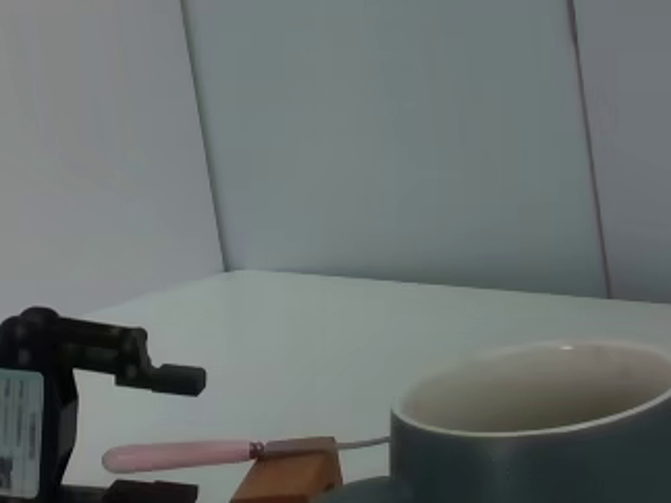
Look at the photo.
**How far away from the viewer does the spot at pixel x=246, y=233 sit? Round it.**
42 inches.

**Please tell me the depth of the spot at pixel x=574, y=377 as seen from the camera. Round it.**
15 inches.

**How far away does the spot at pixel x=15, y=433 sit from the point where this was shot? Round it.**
Depth: 20 inches.

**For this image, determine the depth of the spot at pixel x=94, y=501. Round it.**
20 inches, roughly.

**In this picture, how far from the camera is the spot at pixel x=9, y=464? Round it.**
Estimated at 20 inches.

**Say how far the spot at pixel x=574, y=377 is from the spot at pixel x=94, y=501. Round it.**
Somewhere around 9 inches.

